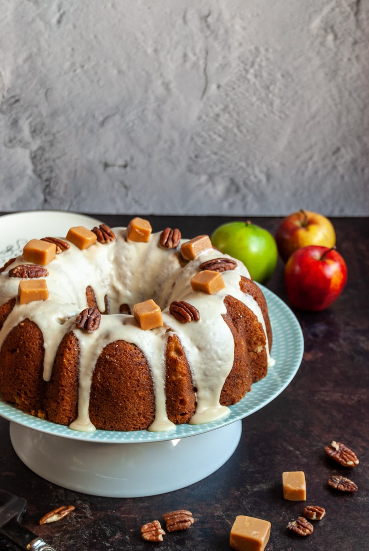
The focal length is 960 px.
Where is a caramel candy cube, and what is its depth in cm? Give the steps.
Location: (208, 281)
Edges: (190, 281), (224, 282)
Apparent span = √((224 − 190)² + (282 − 281)²) = 34 px
True span ≈ 2.7 cm
Distance = focal length × true span ÷ apparent span = 960 × 2.7 ÷ 34 = 76.2 cm
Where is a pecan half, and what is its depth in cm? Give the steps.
Location: (28, 271)
Edges: (8, 272), (47, 271)
Apparent span = √((47 − 8)² + (272 − 271)²) = 39 px
True span ≈ 3.3 cm
Distance = focal length × true span ÷ apparent span = 960 × 3.3 ÷ 39 = 81.2 cm
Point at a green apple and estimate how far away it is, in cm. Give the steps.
Location: (248, 247)
Edges: (219, 226), (275, 267)
Apparent span = √((275 − 219)² + (267 − 226)²) = 69 px
True span ≈ 7.7 cm
Distance = focal length × true span ÷ apparent span = 960 × 7.7 ÷ 69 = 107.1 cm
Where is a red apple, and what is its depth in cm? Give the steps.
Location: (314, 278)
Edges: (299, 309), (329, 248)
Apparent span = √((329 − 299)² + (309 − 248)²) = 68 px
True span ≈ 7.3 cm
Distance = focal length × true span ÷ apparent span = 960 × 7.3 ÷ 68 = 103.1 cm
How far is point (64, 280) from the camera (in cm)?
82.7
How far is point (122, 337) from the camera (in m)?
0.750
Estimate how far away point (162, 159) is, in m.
1.308
